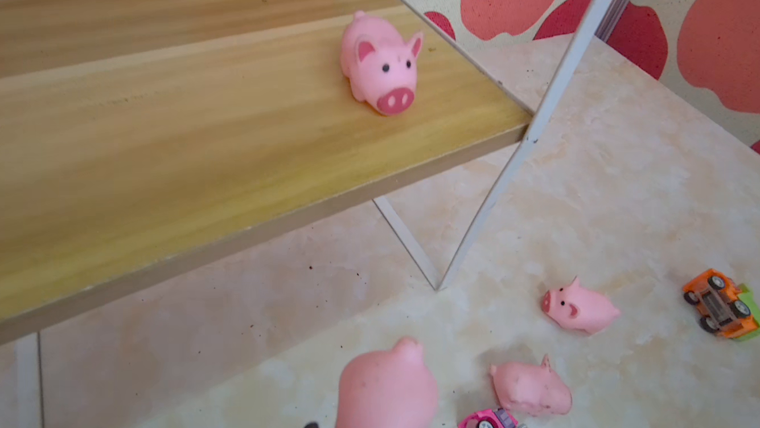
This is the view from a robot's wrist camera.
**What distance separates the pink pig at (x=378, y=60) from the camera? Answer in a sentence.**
Measured from the camera, the pink pig at (x=378, y=60) is 16.3 centimetres away.

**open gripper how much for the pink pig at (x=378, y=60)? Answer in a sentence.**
The true width of the pink pig at (x=378, y=60) is 3.7 centimetres.

